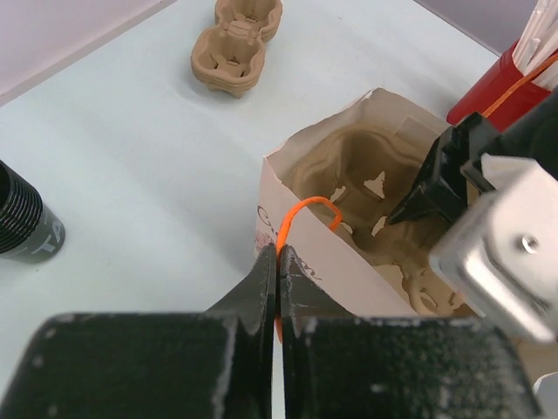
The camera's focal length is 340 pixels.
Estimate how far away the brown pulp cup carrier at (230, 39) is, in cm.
52.6
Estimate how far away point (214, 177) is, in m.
0.50
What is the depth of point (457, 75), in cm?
65.6
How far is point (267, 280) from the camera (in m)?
0.10
